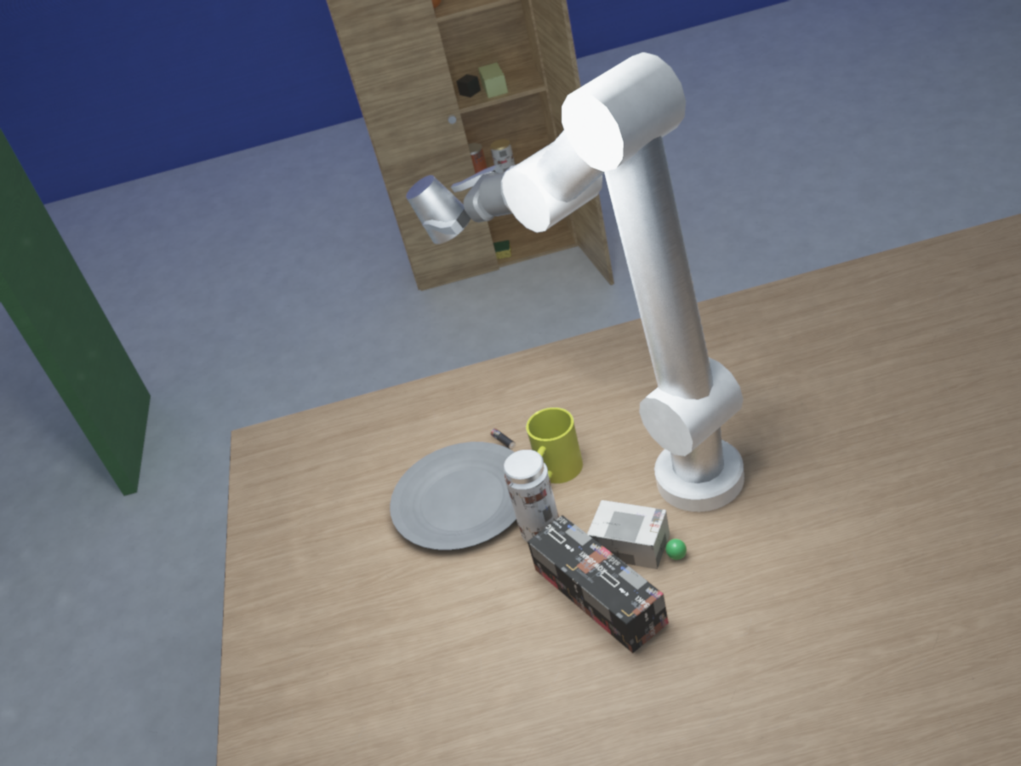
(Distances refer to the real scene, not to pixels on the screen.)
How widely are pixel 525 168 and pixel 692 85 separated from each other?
3.14 meters

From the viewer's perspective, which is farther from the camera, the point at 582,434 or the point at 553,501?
the point at 582,434

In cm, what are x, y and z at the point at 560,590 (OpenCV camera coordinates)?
(7.0, 29.0, 148.0)

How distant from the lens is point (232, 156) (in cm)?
477.3

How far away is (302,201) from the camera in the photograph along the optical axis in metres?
4.31

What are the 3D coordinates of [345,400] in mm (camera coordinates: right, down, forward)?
(-297, 31, 1906)

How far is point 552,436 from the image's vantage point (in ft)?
5.49

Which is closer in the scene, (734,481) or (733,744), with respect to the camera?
(733,744)

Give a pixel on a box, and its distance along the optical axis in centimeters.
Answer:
(599, 583), 139.9 centimeters

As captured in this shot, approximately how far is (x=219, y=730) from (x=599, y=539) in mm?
576

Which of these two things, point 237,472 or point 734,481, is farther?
point 237,472

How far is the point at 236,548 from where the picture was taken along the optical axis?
167.8cm

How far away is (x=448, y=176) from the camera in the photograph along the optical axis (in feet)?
11.13

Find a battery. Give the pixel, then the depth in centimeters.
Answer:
(503,438), 172.5 centimeters

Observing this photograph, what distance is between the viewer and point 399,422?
1.83 meters

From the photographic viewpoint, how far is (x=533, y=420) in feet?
5.36

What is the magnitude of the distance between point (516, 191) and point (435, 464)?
471mm

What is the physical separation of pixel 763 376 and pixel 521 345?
5.309 ft

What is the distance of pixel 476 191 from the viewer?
63.54 inches
